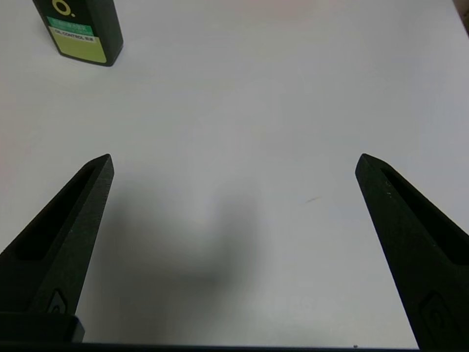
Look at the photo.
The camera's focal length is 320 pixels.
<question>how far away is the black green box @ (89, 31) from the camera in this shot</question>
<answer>289 mm</answer>
